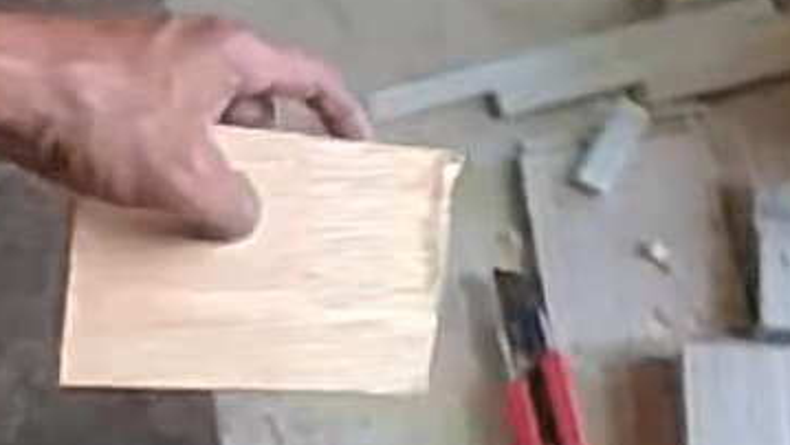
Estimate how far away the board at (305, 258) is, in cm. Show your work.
Edge pixels: (67, 261), (447, 261)
Physical size ≈ 13.8 cm
Size in pixels = 447 − 67 = 380 px
Focal length ≈ 1560 px
Depth = focal length × physical size / size in pixels = 1560 × 13.8 / 380 = 56.7 cm
